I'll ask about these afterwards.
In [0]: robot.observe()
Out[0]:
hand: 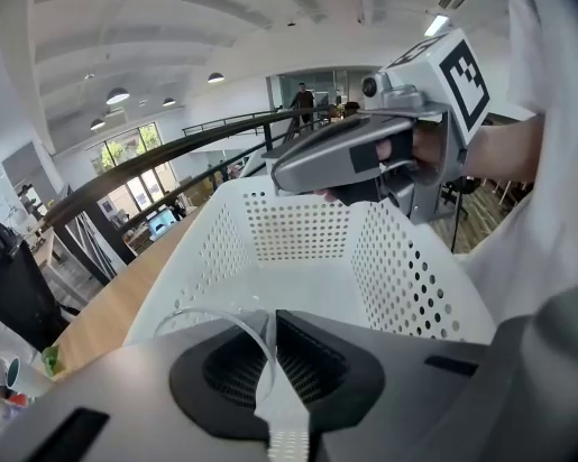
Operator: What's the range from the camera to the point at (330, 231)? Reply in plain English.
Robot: The camera sees the point at (330, 231) at a depth of 0.332 meters.
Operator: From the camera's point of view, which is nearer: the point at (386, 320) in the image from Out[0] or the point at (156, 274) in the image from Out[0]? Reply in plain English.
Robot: Measured from the camera, the closer of the point at (386, 320) in the image from Out[0] and the point at (156, 274) in the image from Out[0] is the point at (386, 320) in the image from Out[0].
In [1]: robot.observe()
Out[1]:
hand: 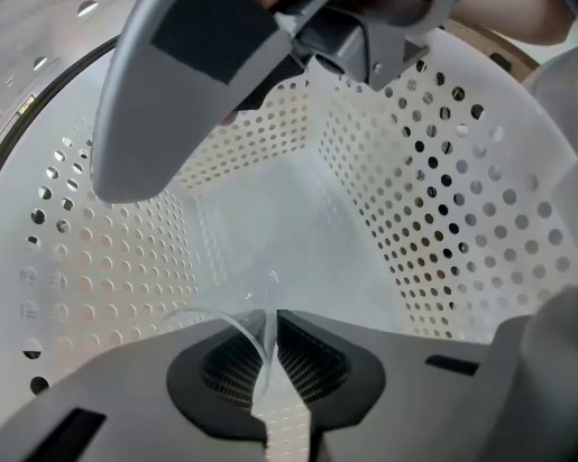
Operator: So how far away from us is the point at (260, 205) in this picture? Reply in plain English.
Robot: Measured from the camera, the point at (260, 205) is 0.260 meters away.
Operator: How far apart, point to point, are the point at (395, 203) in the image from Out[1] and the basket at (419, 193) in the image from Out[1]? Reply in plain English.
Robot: Taking depth into account, the point at (395, 203) in the image from Out[1] and the basket at (419, 193) in the image from Out[1] are 0.033 meters apart.
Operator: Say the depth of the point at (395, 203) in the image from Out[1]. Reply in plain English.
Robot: The point at (395, 203) in the image from Out[1] appears at a camera distance of 0.163 meters.
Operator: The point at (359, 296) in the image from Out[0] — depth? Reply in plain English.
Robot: The point at (359, 296) in the image from Out[0] is at a depth of 0.313 meters.
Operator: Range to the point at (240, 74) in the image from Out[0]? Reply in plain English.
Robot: From the lens, the point at (240, 74) in the image from Out[0] is about 4.064 meters away.
